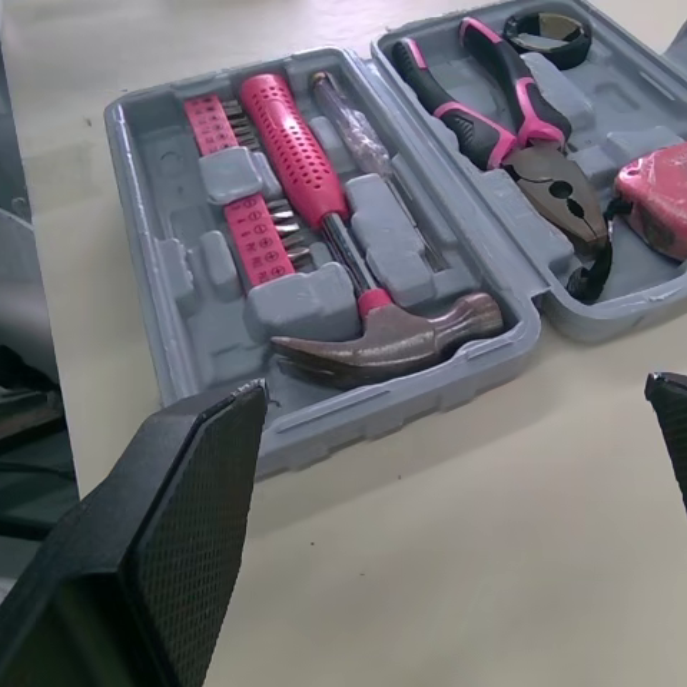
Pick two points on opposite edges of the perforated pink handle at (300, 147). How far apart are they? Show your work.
True size ≈ 2.1 cm
Endpoints: (273, 161), (316, 140)
Apparent size = √((316 − 273)² + (161 − 140)²) = 48 px
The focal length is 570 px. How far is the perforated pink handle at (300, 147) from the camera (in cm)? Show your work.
Depth = focal length × true size ÷ apparent size = 570 × 2.1 ÷ 48 = 24.9 cm
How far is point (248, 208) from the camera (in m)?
0.219
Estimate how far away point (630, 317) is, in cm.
19.0
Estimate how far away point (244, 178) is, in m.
0.225
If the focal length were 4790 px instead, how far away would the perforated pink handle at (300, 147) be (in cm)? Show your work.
Depth = focal length × true size ÷ apparent size = 4790 × 2.1 ÷ 48 = 209.6 cm
